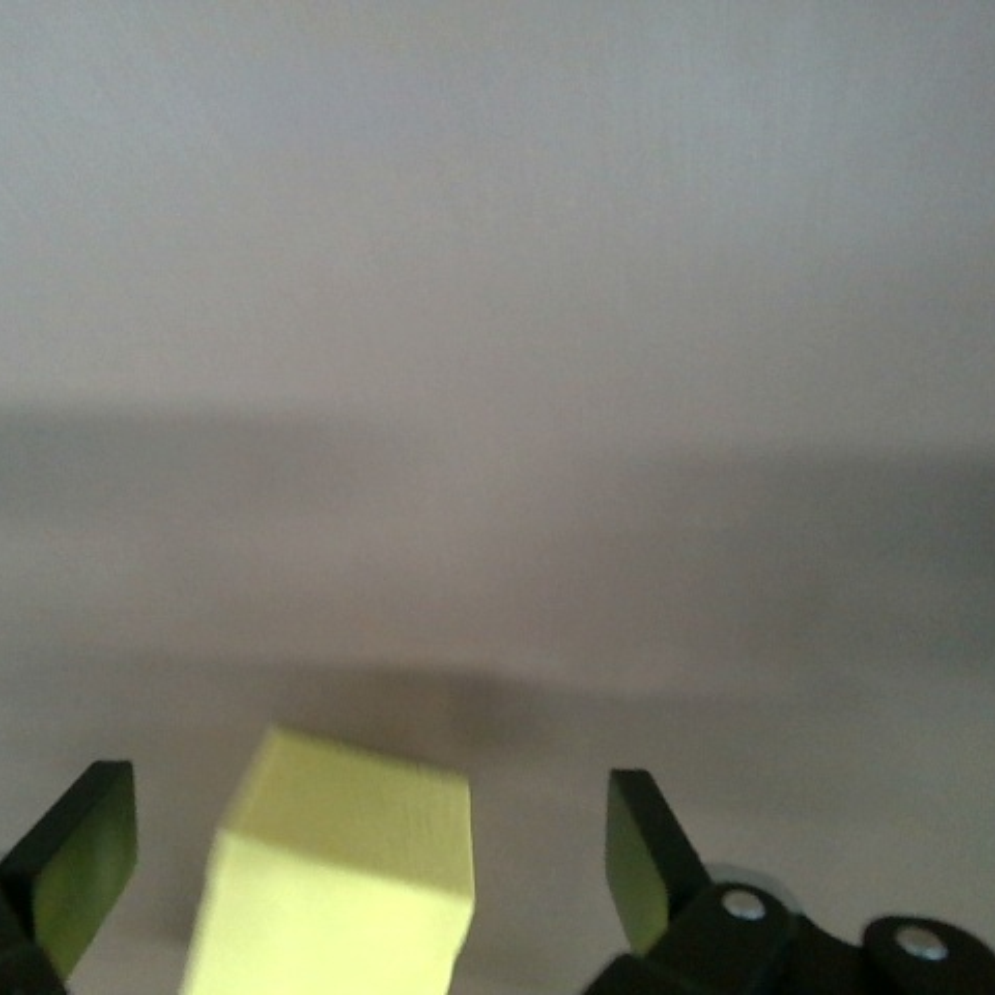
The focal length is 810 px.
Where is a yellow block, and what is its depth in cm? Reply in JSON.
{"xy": [340, 859], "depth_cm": 18.2}
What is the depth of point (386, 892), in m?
0.180
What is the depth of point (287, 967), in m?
0.184
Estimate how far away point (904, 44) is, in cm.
18.2
